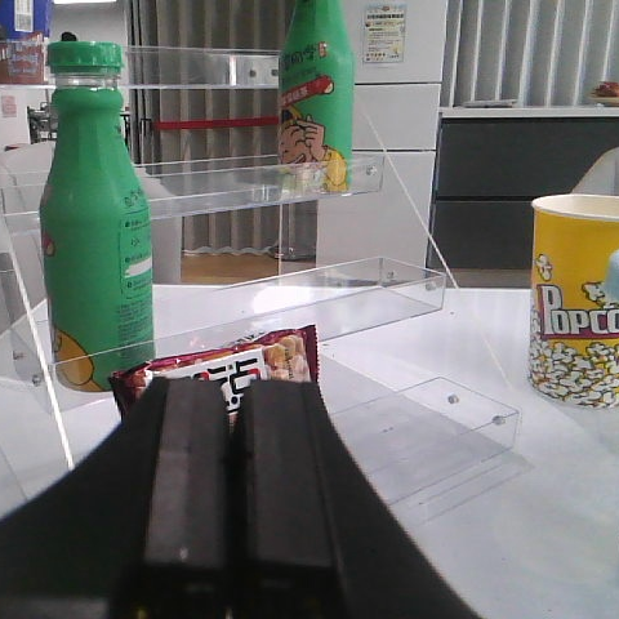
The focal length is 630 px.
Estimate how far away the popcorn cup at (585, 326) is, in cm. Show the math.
Real size ≈ 19.8 cm
Opposite edges: (584, 405), (589, 195)
Apparent size = √((589 - 584)² + (405 - 195)²) = 210 px
Depth = focal length × real size / apparent size = 630 × 19.8 / 210 = 59.4 cm
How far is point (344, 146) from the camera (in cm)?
55.2
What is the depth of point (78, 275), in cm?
37.2
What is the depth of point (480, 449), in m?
0.514
